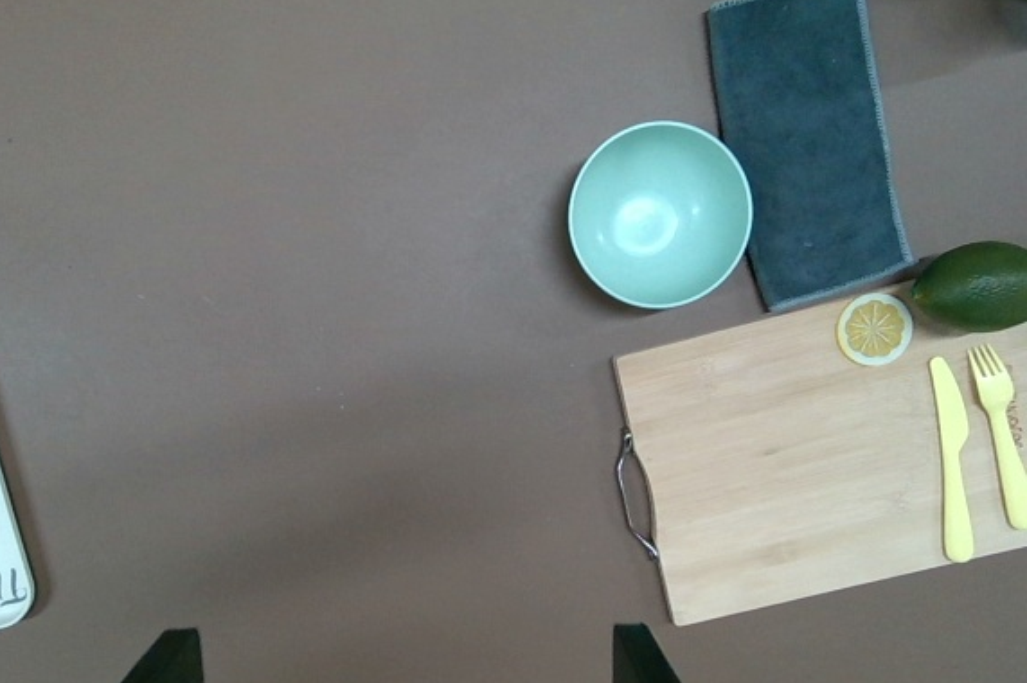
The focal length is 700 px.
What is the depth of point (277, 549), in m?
0.593
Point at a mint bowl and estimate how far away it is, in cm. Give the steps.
Pixel: (660, 196)
Edges: (660, 121), (660, 308)
Apparent span = 308 - 121 = 187 px
True span ≈ 13.7 cm
Depth = focal length × true span / apparent span = 700 × 13.7 / 187 = 51.3 cm
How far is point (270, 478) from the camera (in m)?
0.585
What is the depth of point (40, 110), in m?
0.551
